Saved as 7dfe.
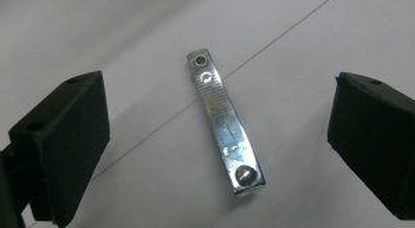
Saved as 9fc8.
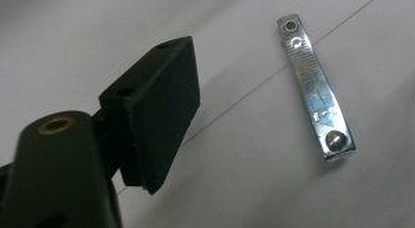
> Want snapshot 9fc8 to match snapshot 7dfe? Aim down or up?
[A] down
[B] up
B
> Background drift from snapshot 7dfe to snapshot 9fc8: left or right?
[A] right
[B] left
A
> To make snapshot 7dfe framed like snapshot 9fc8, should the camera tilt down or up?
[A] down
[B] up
A
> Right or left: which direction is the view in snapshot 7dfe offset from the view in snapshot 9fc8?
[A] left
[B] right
B
